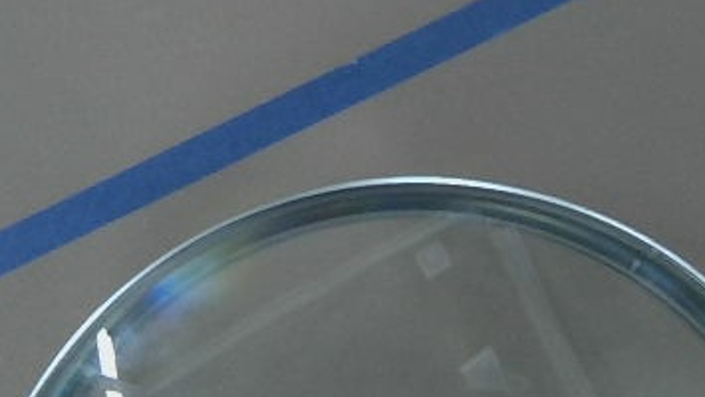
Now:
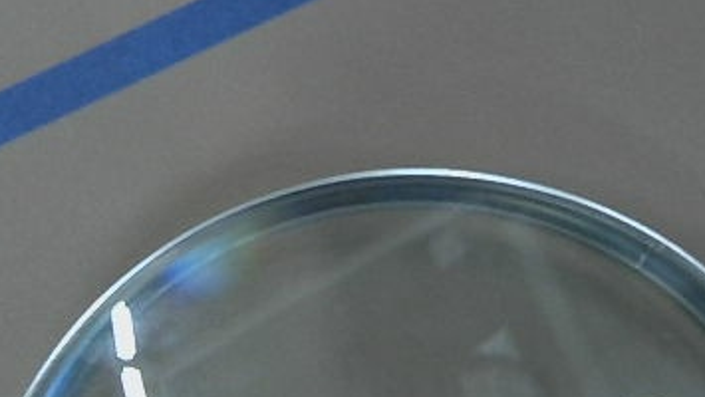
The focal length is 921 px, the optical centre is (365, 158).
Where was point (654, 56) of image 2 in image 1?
[641, 151]
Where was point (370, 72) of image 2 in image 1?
[397, 168]
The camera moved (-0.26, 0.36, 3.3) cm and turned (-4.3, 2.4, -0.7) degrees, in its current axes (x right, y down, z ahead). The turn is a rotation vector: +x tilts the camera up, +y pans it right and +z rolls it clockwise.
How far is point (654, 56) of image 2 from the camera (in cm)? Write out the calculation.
Match in image 1: (641, 151)
Lens distortion: small
With the camera's turn undone = (641, 151) rotated by (4.3, -2.4, 0.7) degrees = (601, 85)
Shift in x = 601 - 654 = -53 px
Pixels from centre = 601 - 365 = 236 px
Depth = (focal length × move right - pixels from centre × move ahead) / shift = (921 × (-0.26) - 236 × 3.3) / (-53) = (-239.46 - 778.8) / (-53) = -1018.26 / (-53) = 19.2 cm
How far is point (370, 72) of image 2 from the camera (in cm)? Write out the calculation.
Match in image 1: (397, 168)
Lens distortion: small
With the camera's turn undone = (397, 168) rotated by (4.3, -2.4, 0.7) degrees = (359, 99)
Shift in y = 99 - 72 = 27 px
Pixels from centre = 99 - 158 = -59 px
Depth = (focal length × move down - pixels from centre × move ahead) / shift = (921 × 0.36 - (-59) × 3.3) / 27 = (331.56 - (-194.7)) / 27 = 526.26 / 27 = 19.5 cm
